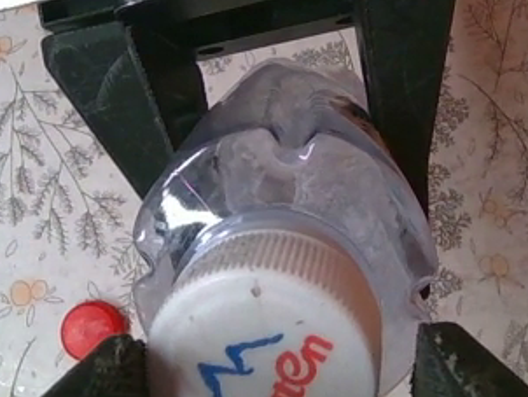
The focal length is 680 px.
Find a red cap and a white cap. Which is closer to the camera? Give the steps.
Red cap: at (90, 324), depth ~ 33.9 cm
White cap: at (264, 333), depth ~ 8.9 cm
Depths: 8.9 < 33.9
Closer: white cap
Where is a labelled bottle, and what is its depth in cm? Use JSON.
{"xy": [285, 242], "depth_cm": 9.3}
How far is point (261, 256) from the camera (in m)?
0.090
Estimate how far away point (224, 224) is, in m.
0.103
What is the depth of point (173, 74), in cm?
16.6
